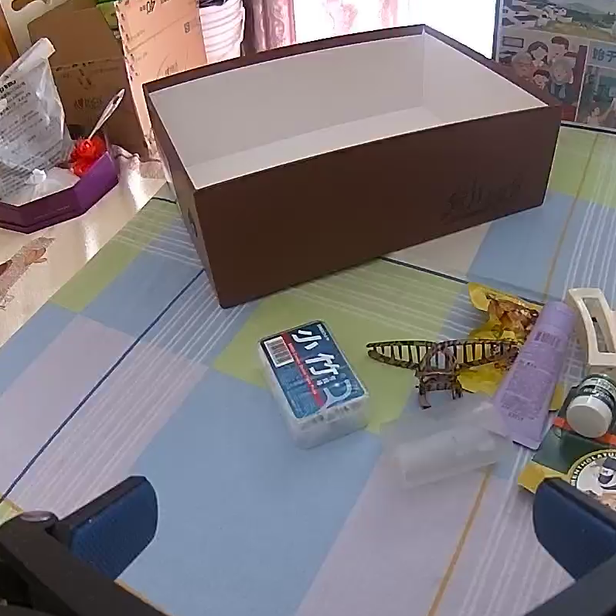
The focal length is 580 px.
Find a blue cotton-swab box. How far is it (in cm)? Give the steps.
Location: (313, 383)
Edge pixels: (276, 397), (351, 367)
Span in the image = sqrt((351 - 276)^2 + (397 - 367)^2) = 81 px
Real span ≈ 5.3 cm
Distance = focal length * real span / span in the image = 580 * 5.3 / 81 = 38.0 cm
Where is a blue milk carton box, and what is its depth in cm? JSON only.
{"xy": [586, 20], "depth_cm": 56.4}
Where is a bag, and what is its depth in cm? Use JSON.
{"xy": [49, 190], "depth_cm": 103.7}
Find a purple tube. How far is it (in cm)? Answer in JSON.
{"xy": [539, 376], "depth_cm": 38.7}
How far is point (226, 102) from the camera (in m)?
0.59
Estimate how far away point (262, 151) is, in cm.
63.8
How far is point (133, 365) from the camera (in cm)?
43.3
